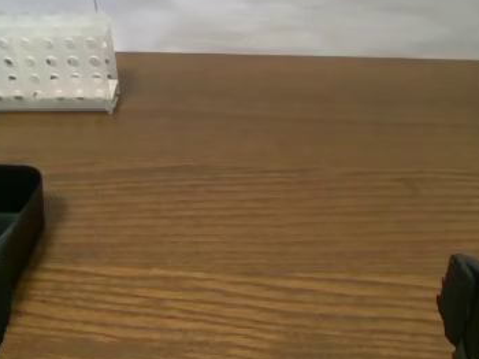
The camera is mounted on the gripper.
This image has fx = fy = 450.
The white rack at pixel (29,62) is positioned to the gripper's left.
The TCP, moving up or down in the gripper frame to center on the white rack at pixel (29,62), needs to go 69mm down.
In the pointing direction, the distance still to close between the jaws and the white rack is 363mm.
